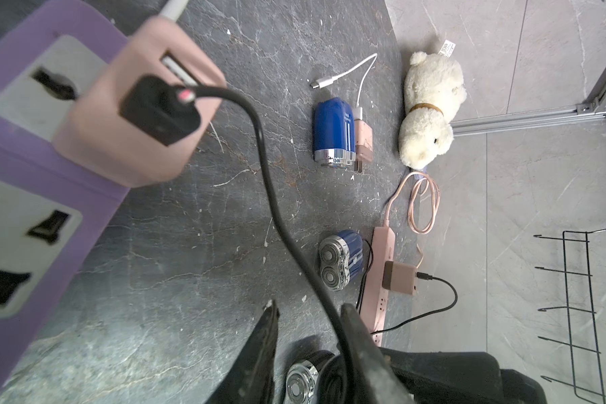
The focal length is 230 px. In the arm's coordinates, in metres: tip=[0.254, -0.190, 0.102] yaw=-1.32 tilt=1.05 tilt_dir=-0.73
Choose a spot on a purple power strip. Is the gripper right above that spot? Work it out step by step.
Purple power strip: at (98, 199)
Where the gripper would land: (197, 280)
Error right in the image ≈ -0.055 m
Error up in the image ≈ 0.048 m
Image right, in the arm's axes = (cos(yaw), sin(yaw)) = (cos(-1.32), sin(-1.32)) = (0.248, -0.969)
Image up, in the arm's axes = (-sin(yaw), cos(yaw)) = (0.969, 0.248)
Move = error right × image right + error up × image up = -0.055 × (0.248, -0.969) + 0.048 × (0.969, 0.248) = (0.033, 0.065) m
New position = tip + move = (0.254, -0.190) + (0.033, 0.065) = (0.287, -0.125) m
Length of the move = √(0.033² + 0.065²) = 0.073 m
Lined up (within 0.02 m)? 0.073 ≥ 0.02, so no
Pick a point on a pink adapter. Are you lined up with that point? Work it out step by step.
Pink adapter: at (98, 128)
Where the gripper would land: (197, 280)
Error right in the image ≈ -0.065 m
Error up in the image ≈ 0.062 m
Image right, in the arm's axes = (cos(yaw), sin(yaw)) = (cos(-1.32), sin(-1.32)) = (0.248, -0.969)
Image up, in the arm's axes = (-sin(yaw), cos(yaw)) = (0.969, 0.248)
Move = error right × image right + error up × image up = -0.065 × (0.248, -0.969) + 0.062 × (0.969, 0.248) = (0.044, 0.078) m
New position = tip + move = (0.254, -0.190) + (0.044, 0.078) = (0.298, -0.112) m
Length of the move = √(0.044² + 0.078²) = 0.090 m
Lined up (within 0.02 m)? 0.090 ≥ 0.02, so no
